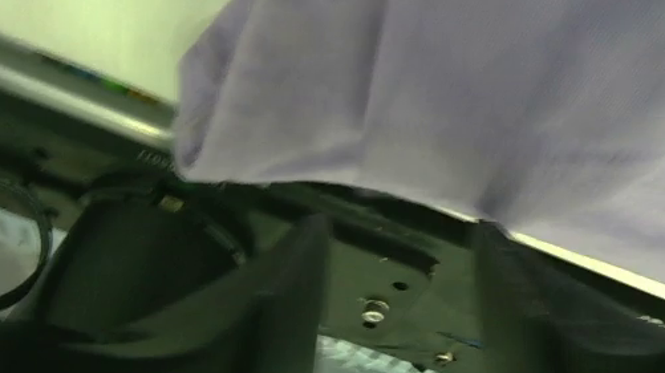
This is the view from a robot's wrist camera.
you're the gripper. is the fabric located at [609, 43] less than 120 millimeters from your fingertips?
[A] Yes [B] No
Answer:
A
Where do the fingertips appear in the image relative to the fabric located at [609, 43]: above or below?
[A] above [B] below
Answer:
B
